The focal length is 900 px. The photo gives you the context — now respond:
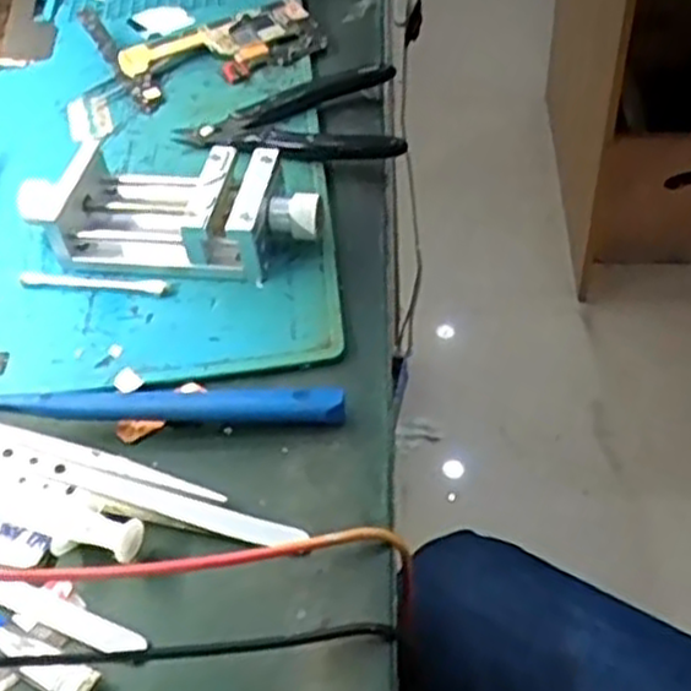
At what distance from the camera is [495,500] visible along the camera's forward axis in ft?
3.972

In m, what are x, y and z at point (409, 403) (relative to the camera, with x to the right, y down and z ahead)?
(0.093, 0.084, 1.294)

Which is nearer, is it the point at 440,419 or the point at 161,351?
the point at 161,351

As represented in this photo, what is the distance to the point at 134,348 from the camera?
37.9cm

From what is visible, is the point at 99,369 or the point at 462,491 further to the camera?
the point at 462,491

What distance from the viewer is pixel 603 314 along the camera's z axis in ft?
4.738

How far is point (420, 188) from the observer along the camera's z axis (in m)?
1.545

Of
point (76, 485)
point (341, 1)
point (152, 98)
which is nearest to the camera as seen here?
point (76, 485)

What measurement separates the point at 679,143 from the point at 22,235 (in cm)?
108.3

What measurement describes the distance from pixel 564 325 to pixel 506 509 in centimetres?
38.5

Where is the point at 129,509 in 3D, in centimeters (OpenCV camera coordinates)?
(-7.6, 5.8, 32.1)

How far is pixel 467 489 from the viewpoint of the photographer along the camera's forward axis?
4.005 feet

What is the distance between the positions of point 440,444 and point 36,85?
0.855 m

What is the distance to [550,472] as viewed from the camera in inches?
46.96

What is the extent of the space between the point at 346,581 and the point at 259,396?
0.261ft

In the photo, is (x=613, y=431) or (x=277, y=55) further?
(x=613, y=431)

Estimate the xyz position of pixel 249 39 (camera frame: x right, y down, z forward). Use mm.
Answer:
(-57, -180, 527)

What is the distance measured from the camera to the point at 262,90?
19.87 inches

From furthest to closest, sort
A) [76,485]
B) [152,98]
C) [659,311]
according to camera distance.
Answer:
[659,311], [152,98], [76,485]

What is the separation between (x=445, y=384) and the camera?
1301 millimetres

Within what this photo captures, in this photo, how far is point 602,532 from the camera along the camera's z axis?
1.187 m

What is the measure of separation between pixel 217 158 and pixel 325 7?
197 mm

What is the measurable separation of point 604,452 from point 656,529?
4.68 inches
